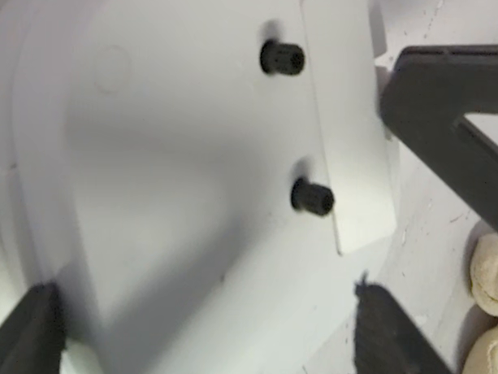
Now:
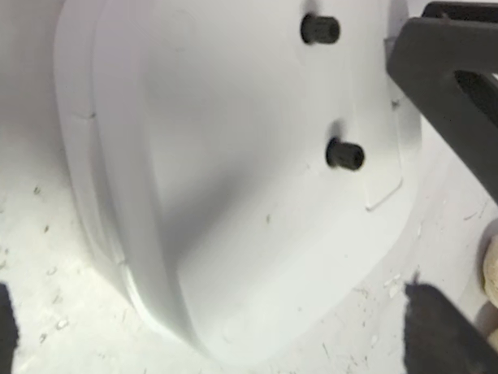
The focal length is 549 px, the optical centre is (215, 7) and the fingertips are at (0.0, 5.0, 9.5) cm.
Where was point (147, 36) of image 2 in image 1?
[72, 77]
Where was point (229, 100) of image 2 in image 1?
[175, 144]
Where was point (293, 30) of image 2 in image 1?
[251, 60]
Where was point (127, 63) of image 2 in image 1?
[50, 108]
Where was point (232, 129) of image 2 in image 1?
[179, 178]
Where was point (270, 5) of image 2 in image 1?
[223, 33]
